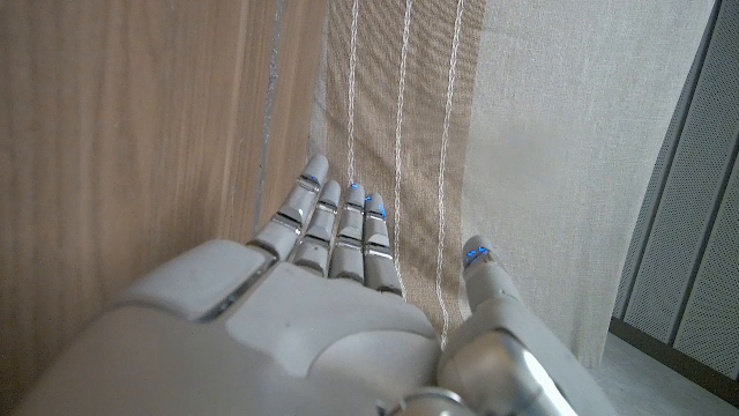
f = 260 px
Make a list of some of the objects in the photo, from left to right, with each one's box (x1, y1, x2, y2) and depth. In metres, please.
wooden panel: [257, 0, 326, 226], 0.371 m
beige striped curtain: [308, 0, 712, 365], 0.577 m

